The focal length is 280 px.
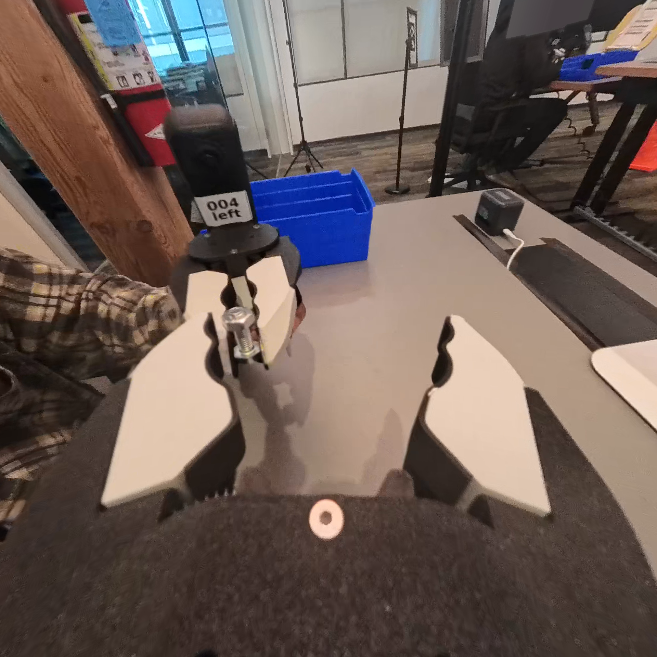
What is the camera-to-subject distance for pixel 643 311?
357 mm

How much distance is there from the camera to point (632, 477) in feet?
0.759

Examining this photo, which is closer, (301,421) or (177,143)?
(177,143)

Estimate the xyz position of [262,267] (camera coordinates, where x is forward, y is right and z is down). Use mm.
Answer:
(195, -46, -43)

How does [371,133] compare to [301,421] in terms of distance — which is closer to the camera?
[301,421]

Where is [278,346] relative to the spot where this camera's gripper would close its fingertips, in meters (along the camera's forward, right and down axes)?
(0.008, -0.028, 0.019)

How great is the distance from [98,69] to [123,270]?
1.394ft

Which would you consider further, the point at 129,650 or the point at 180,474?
the point at 180,474

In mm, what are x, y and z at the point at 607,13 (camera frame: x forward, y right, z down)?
(2849, 2885, -3253)

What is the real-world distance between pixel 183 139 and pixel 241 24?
4939 millimetres

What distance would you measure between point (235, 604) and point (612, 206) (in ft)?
10.087

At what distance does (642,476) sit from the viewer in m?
0.231

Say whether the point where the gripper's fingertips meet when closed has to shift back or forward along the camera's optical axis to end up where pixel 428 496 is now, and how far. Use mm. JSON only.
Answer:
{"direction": "forward", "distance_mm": 87}

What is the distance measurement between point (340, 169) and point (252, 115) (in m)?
1.778

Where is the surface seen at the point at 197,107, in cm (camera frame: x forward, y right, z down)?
(17.5, -8.3, -14.0)

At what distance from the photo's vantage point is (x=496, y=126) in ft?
6.198

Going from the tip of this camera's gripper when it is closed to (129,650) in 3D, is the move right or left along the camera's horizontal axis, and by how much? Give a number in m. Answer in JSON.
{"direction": "left", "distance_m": 0.026}

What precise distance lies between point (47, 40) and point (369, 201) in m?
0.603

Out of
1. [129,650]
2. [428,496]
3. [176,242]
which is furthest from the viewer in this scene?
[176,242]

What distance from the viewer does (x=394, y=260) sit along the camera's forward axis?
1.647ft

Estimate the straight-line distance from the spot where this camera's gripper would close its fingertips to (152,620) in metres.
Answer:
0.119

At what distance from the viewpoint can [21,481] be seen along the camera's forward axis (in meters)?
0.280

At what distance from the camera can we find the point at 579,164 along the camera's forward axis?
271.3cm

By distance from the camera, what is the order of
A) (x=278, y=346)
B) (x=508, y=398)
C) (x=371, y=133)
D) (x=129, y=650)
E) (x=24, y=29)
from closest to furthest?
(x=129, y=650) < (x=508, y=398) < (x=278, y=346) < (x=24, y=29) < (x=371, y=133)

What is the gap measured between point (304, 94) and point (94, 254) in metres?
3.604

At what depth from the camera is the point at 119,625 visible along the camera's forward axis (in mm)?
38

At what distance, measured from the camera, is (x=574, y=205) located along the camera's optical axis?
80.68 inches
